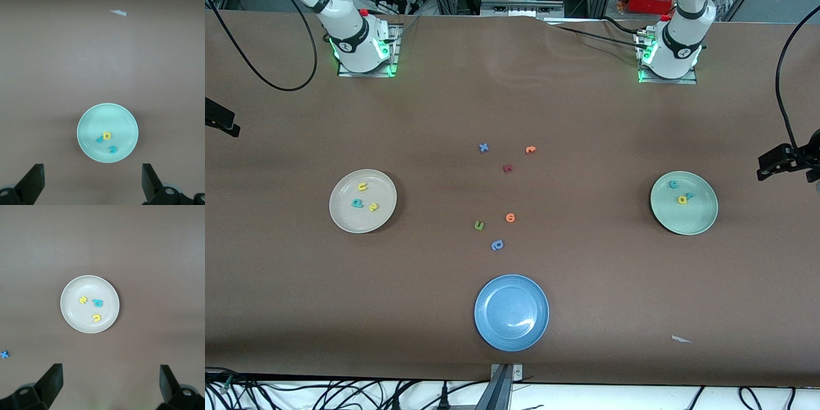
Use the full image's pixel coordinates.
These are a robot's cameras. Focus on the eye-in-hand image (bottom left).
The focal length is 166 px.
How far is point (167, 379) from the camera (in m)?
0.121
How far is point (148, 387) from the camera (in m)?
0.641
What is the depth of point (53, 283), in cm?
56.9
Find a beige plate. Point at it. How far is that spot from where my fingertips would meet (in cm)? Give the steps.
Where the fingertips would meet: pixel (112, 368), depth ≈ 16.4 cm
Beige plate: pixel (73, 315), depth ≈ 57.8 cm
Forward = object depth − fingertip depth = 57.8 − 16.4 = 41.4 cm
Right of the fingertips ≈ -16.6 cm
Down from the fingertips ≈ -3.3 cm
Straight-line distance = √(forward² + right² + down²) = √(41.4² + (-16.6)² + (-3.3)²) = 44.7 cm
